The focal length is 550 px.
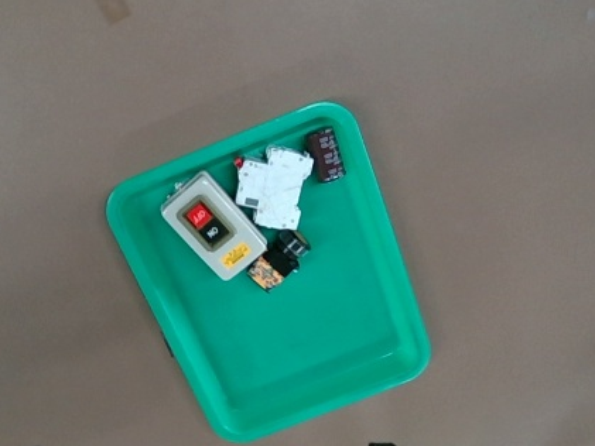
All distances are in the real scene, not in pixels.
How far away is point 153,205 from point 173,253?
56mm

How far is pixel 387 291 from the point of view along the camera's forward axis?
62.2cm

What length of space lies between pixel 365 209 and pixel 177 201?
197 millimetres

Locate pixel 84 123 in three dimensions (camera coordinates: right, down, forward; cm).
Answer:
(-21.1, -9.9, 52.8)

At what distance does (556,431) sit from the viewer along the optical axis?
0.724m

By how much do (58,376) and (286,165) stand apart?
353 mm

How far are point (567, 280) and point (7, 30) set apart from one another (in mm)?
655

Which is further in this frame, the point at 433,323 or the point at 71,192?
the point at 433,323

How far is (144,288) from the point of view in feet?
1.817

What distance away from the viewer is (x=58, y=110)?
20.48 inches

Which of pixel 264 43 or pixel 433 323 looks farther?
pixel 433 323

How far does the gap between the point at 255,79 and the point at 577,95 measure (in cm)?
33.6

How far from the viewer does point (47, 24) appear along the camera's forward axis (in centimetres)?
49.8

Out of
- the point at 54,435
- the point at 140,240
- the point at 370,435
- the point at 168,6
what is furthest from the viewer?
the point at 370,435

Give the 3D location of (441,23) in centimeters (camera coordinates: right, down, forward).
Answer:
(13.9, -19.5, 55.9)

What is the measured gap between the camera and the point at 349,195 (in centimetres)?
58.7

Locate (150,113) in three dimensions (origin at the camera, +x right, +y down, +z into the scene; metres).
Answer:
(-0.146, -0.108, 0.536)

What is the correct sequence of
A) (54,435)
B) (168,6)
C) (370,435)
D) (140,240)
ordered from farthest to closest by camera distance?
1. (370,435)
2. (54,435)
3. (140,240)
4. (168,6)

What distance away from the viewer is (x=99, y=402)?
0.614 meters

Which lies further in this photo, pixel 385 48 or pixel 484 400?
pixel 484 400

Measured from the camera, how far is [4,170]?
20.72 inches

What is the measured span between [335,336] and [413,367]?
93mm

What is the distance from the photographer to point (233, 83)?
0.541 metres
